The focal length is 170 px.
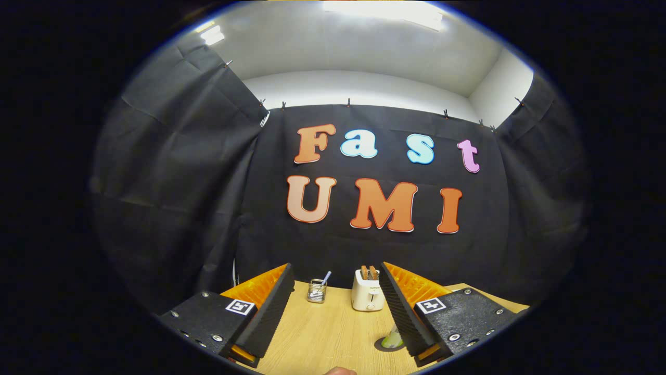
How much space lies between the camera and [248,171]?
1.029 metres

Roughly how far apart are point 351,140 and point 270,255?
926 millimetres

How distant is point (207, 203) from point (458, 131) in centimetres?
171.3

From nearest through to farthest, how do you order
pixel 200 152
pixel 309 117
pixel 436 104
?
1. pixel 200 152
2. pixel 309 117
3. pixel 436 104

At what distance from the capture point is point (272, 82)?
67.20 inches

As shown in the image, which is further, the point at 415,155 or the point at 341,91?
the point at 341,91

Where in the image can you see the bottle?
(391, 339)

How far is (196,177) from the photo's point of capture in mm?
648

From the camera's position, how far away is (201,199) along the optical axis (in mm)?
680

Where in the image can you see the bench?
[322,333]

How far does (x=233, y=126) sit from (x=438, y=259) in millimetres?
1562

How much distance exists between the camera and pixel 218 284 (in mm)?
669

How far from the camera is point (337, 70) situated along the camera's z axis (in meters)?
1.650

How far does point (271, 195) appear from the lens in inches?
38.39

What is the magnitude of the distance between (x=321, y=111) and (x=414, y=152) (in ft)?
2.466

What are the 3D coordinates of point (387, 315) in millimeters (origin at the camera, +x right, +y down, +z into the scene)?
(183, 504, 446)

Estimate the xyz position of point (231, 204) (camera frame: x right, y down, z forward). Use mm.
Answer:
(-627, 72, 872)

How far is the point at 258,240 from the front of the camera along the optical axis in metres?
0.897

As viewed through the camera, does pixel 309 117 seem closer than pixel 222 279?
No
